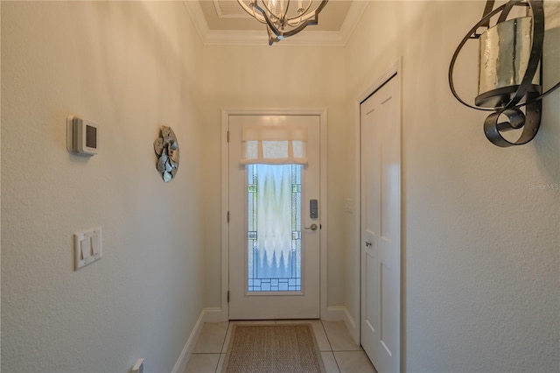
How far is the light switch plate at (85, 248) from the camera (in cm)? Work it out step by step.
Opposite edges: (100, 227), (75, 270)
Real span: about 17.4 cm
Span in the image = sqrt((100 - 75)^2 + (270 - 227)^2) = 50 px
Focal length: about 230 px
Distance from the camera = focal length * real span / span in the image = 230 * 17.4 / 50 = 80.0 cm
